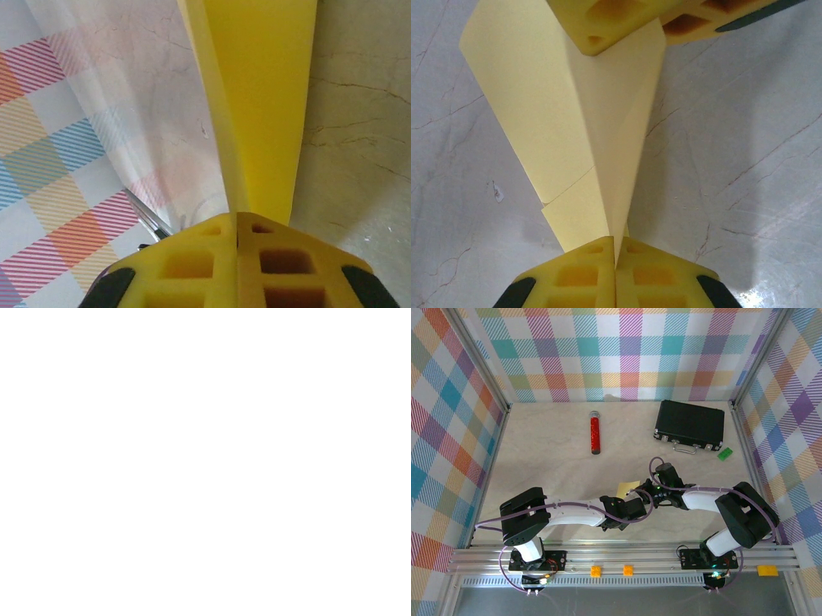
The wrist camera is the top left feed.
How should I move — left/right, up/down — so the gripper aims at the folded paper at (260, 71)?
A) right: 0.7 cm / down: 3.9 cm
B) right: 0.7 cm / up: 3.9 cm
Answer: B) right: 0.7 cm / up: 3.9 cm
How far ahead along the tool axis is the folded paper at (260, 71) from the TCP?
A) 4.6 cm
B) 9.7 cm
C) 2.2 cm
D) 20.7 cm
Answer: C) 2.2 cm
